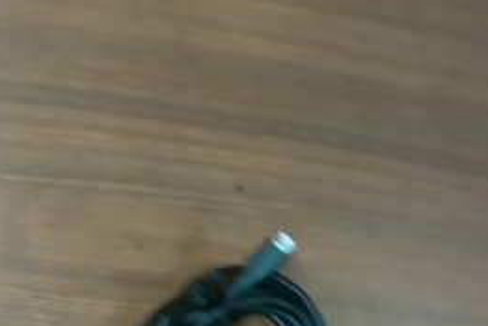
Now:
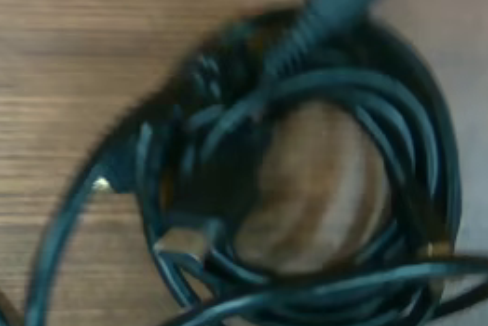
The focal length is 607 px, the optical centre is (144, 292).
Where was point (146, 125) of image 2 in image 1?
[164, 316]
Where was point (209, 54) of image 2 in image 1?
[199, 284]
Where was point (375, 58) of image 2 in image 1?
[282, 293]
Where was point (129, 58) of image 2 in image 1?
[155, 286]
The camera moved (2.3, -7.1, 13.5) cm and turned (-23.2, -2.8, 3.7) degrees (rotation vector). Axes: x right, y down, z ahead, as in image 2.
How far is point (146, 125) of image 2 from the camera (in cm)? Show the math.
Match in image 1: (164, 316)
Lens distortion: small
Without the rotation = (164, 316) rotated by (23.2, 2.8, -3.7) degrees = (190, 57)
Shift in y = 57 − 125 = -68 px
Pixels from centre = 57 − 292 = -235 px
Depth = (focal length × move down − pixels from centre × move ahead) / shift = (607 × (-7.1) − (-235) × 13.5) / (-68) = (-4309.7 − (-3172.5)) / (-68) = -1137.2 / (-68) = 16.7 cm
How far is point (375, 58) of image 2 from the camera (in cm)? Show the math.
Match in image 1: (282, 293)
Lens distortion: small
Without the rotation = (282, 293) rotated by (23.2, 2.8, -3.7) degrees = (319, 20)
Shift in x = 319 − 375 = -56 px
Pixels from centre = 319 − 144 = 175 px
Depth = (focal length × move right − pixels from centre × move ahead) / shift = (607 × 2.3 − 175 × 13.5) / (-56) = (1396.1 − 2362.5) / (-56) = -966.4 / (-56) = 17.3 cm
